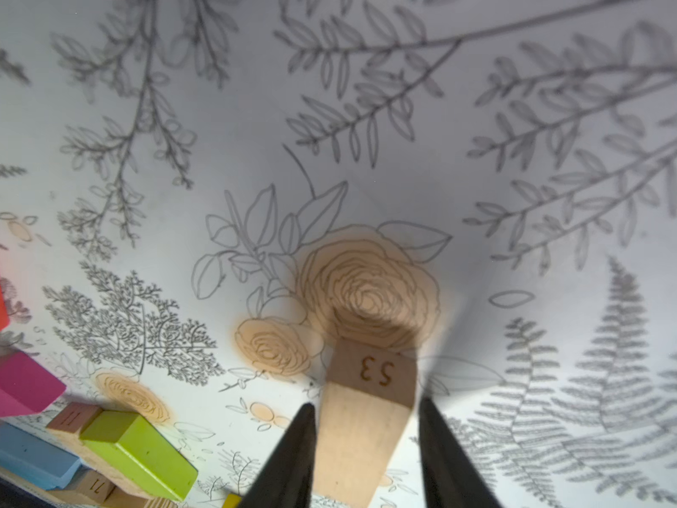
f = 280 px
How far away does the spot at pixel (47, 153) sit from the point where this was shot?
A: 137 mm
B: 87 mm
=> B
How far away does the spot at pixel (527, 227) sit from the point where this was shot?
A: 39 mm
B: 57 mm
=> B
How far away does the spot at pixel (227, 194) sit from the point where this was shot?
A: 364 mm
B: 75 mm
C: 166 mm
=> B
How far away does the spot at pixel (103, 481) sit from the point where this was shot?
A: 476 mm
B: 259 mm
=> B
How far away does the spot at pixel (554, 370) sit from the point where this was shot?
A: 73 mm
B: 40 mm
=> A
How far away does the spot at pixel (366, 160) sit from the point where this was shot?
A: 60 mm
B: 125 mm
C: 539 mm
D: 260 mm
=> A
